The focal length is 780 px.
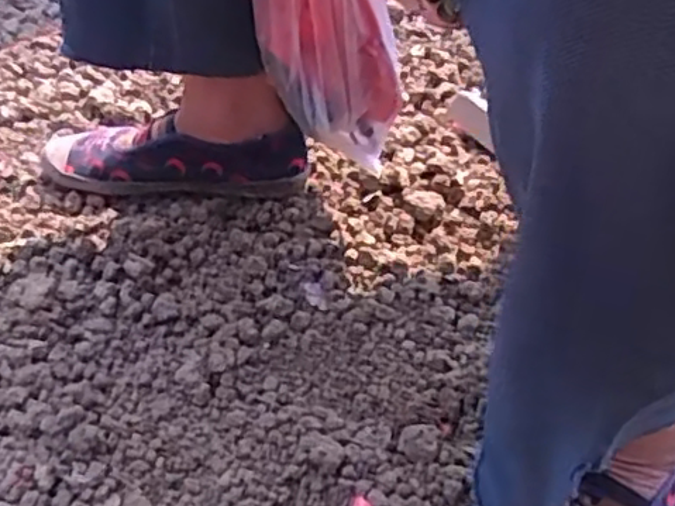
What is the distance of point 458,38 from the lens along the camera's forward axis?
866 mm

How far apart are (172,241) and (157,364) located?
0.377ft

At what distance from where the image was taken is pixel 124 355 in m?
0.577

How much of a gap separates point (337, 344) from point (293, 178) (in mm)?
160

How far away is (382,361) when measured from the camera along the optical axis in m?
0.575

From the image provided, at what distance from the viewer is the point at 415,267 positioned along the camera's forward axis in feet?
2.067

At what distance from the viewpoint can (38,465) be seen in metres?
0.501

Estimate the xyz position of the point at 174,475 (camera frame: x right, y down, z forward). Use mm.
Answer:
(-106, 141, 512)

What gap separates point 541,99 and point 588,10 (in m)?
0.026

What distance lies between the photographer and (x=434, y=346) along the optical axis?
1.925ft

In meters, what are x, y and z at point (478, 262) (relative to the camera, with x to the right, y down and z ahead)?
(0.113, 0.006, 0.640)

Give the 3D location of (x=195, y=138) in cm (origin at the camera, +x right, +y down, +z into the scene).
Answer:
(-11.8, -9.5, 63.4)

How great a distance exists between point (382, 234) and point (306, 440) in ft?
0.652

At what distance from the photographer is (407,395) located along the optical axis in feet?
1.825

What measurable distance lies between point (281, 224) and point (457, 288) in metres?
0.156

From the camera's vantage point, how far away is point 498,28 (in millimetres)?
183

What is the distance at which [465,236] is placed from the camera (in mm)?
663

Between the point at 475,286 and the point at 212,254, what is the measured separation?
0.213 metres
